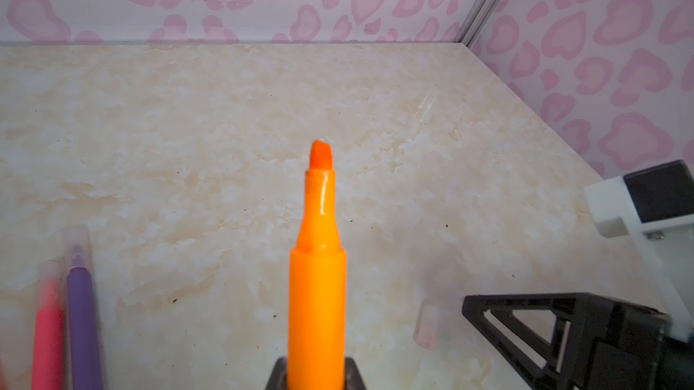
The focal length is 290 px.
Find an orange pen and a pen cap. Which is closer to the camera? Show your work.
Orange pen: pixel (311, 359), depth ≈ 6.8 cm
Pen cap: pixel (75, 237), depth ≈ 25.1 cm
Compare the depths: 6.8 < 25.1
Closer: orange pen
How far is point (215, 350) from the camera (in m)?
0.23
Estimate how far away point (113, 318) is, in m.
0.23
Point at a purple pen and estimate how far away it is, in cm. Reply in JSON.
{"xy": [86, 368], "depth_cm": 19.6}
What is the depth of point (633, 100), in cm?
48.7
